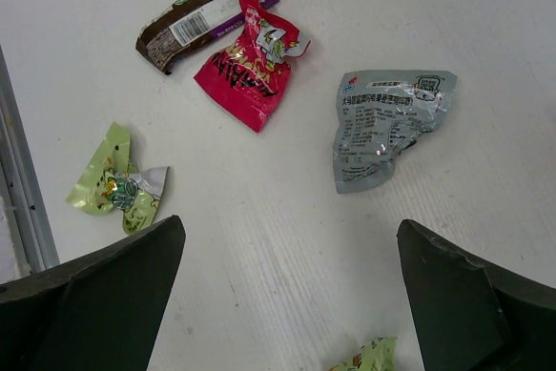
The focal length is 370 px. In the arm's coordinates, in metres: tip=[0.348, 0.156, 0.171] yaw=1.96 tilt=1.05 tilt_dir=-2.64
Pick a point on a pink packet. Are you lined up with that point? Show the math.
Pink packet: pixel (243, 72)
Going straight down, the gripper lands at: (333, 236)
Error right in the picture ≈ -0.075 m
Error up in the picture ≈ 0.140 m
Picture right, in the arm's axes = (cos(yaw), sin(yaw)) = (cos(1.96), sin(1.96)) = (-0.379, 0.925)
Picture up, in the arm's axes = (-sin(yaw), cos(yaw)) = (-0.925, -0.379)
Move = error right × picture right + error up × picture up = -0.075 × (-0.379, 0.925) + 0.140 × (-0.925, -0.379) = (-0.101, -0.122) m
New position = tip + move = (0.348, 0.156) + (-0.101, -0.122) = (0.247, 0.034) m
Length of the move = √((-0.101)² + (-0.122)²) = 0.158 m
Lined up (within 0.02 m)? 0.158 ≥ 0.02, so no
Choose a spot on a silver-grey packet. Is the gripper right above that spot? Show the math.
Silver-grey packet: pixel (386, 129)
Going straight down, the gripper lands at: (333, 236)
Error right in the picture ≈ 0.043 m
Error up in the picture ≈ 0.078 m
Picture right, in the arm's axes = (cos(yaw), sin(yaw)) = (cos(1.96), sin(1.96)) = (-0.379, 0.925)
Picture up, in the arm's axes = (-sin(yaw), cos(yaw)) = (-0.925, -0.379)
Move = error right × picture right + error up × picture up = 0.043 × (-0.379, 0.925) + 0.078 × (-0.925, -0.379) = (-0.088, 0.010) m
New position = tip + move = (0.348, 0.156) + (-0.088, 0.010) = (0.260, 0.166) m
Length of the move = √((-0.088)² + 0.010²) = 0.089 m
Lined up (within 0.02 m)? 0.089 ≥ 0.02, so no
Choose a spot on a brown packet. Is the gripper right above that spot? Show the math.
Brown packet: pixel (195, 14)
Going straight down, the gripper lands at: (333, 236)
Error right in the picture ≈ -0.118 m
Error up in the picture ≈ 0.193 m
Picture right, in the arm's axes = (cos(yaw), sin(yaw)) = (cos(1.96), sin(1.96)) = (-0.379, 0.925)
Picture up, in the arm's axes = (-sin(yaw), cos(yaw)) = (-0.925, -0.379)
Move = error right × picture right + error up × picture up = -0.118 × (-0.379, 0.925) + 0.193 × (-0.925, -0.379) = (-0.134, -0.182) m
New position = tip + move = (0.348, 0.156) + (-0.134, -0.182) = (0.214, -0.026) m
Length of the move = √((-0.134)² + (-0.182)²) = 0.226 m
Lined up (within 0.02 m)? 0.226 ≥ 0.02, so no
